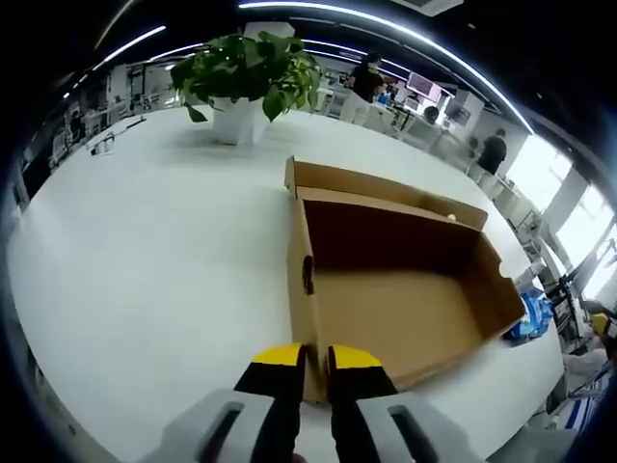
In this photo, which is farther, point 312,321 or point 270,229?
point 270,229

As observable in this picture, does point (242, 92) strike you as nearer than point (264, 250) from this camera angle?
No

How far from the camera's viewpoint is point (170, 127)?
477 millimetres

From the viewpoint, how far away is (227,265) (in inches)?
8.53

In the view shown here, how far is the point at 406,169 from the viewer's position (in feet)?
1.879

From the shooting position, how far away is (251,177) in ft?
1.124

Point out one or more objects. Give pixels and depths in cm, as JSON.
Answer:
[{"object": "shoe box", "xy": [401, 280], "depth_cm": 23.9}]

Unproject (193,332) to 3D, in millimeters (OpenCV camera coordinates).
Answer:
(-120, 79, 159)

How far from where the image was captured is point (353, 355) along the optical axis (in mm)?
91

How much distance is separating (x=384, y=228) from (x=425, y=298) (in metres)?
0.111

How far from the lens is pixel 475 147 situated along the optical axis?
188.8cm

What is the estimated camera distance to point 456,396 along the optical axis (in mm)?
159

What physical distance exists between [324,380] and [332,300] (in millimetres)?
114

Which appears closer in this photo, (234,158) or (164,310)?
(164,310)

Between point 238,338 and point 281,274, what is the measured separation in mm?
87

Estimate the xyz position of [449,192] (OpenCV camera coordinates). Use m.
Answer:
(0.457, -0.202, 0.572)

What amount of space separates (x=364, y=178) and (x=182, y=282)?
29.6 centimetres

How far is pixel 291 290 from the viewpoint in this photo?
188 mm
